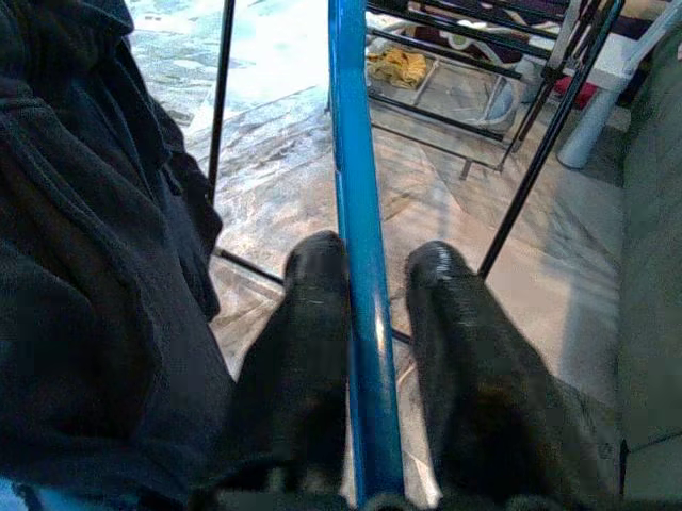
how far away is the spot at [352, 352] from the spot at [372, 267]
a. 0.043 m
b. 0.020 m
b
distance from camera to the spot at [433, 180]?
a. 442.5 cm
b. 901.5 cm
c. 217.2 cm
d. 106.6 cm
d
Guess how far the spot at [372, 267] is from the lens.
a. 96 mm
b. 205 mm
a
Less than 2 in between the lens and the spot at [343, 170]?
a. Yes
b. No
b
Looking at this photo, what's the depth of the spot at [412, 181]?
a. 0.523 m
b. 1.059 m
b
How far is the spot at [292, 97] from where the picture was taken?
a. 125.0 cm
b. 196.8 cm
a
